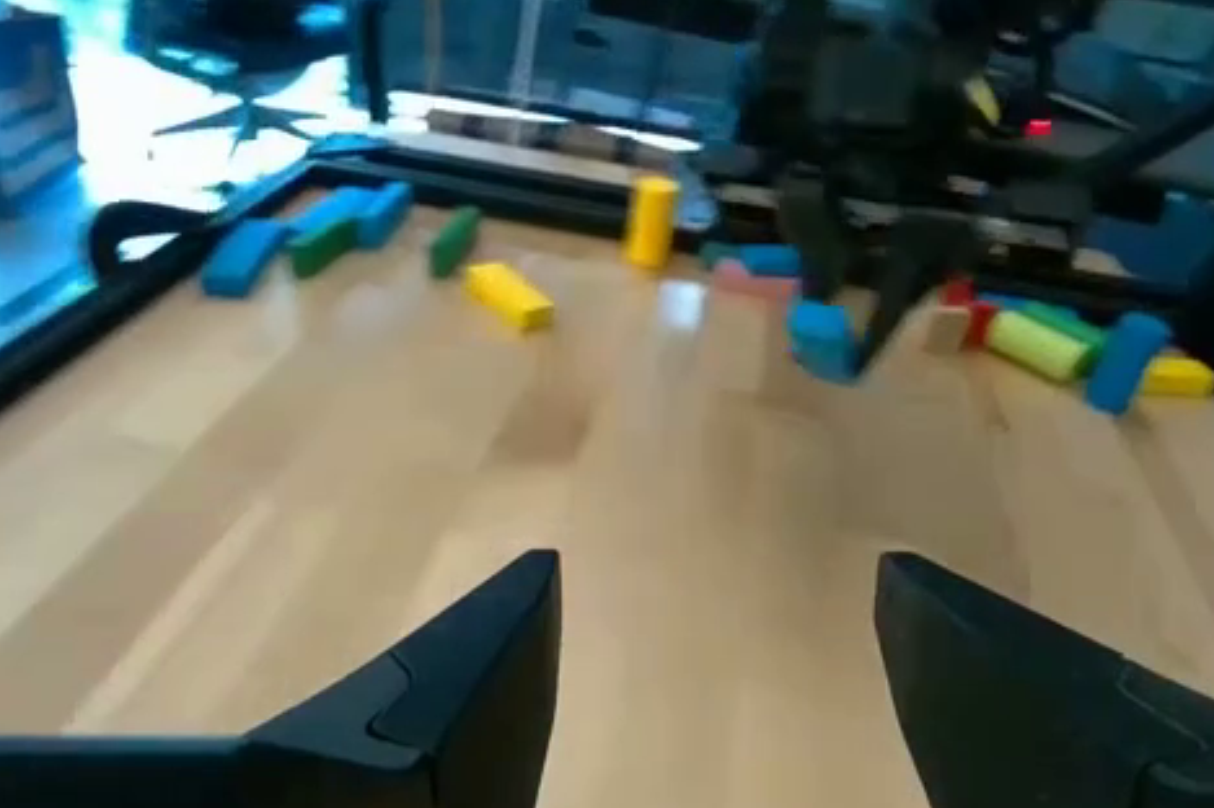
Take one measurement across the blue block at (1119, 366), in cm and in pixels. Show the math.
Physical span ≈ 6.4 cm
Opposite edges: (1095, 407), (1151, 317)
Apparent span = √((1151 − 1095)² + (407 − 317)²) = 106 px
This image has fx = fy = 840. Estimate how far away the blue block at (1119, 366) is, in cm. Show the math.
Depth = focal length × physical span / apparent span = 840 × 6.4 / 106 = 50.7 cm
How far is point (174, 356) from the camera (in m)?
0.471
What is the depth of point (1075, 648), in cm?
7.6
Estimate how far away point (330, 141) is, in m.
0.704
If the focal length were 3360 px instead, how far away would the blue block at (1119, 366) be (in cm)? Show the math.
Depth = focal length × physical span / apparent span = 3360 × 6.4 / 106 = 202.9 cm
